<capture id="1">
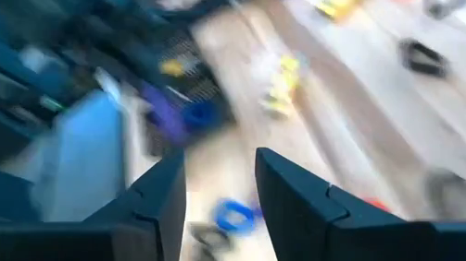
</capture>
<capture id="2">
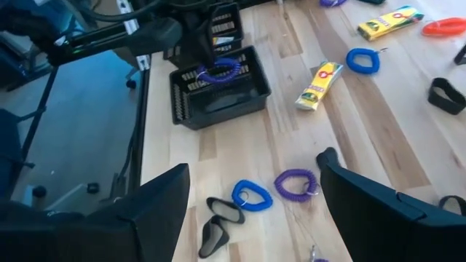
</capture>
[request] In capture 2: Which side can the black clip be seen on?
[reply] right
